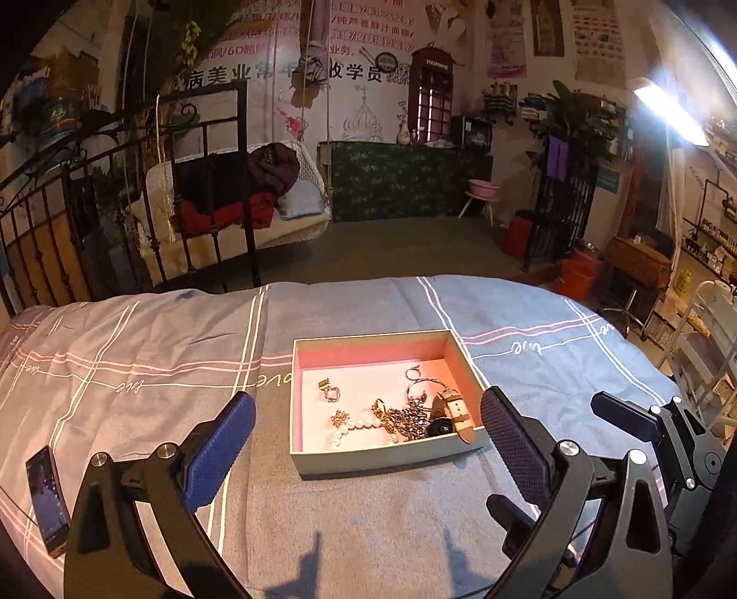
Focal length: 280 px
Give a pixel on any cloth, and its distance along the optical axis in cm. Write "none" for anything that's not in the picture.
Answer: (137, 369), 33.0 cm
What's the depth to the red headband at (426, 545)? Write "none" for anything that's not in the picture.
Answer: none
